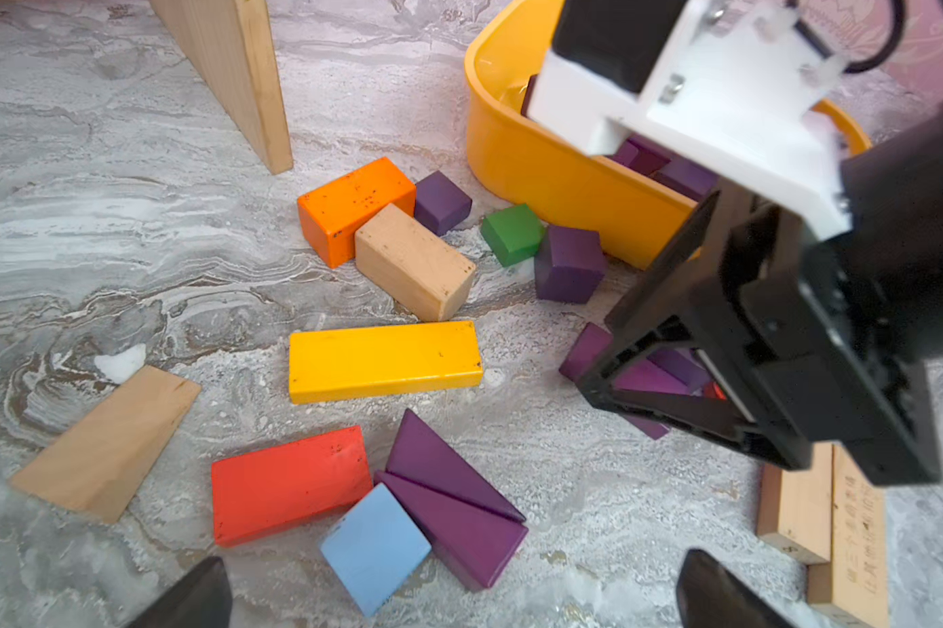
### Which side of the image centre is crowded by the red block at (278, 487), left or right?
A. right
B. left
B. left

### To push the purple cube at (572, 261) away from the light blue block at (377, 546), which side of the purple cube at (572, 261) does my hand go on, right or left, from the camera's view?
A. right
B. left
B. left

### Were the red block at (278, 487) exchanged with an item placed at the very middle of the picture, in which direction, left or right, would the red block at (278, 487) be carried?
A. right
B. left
A. right

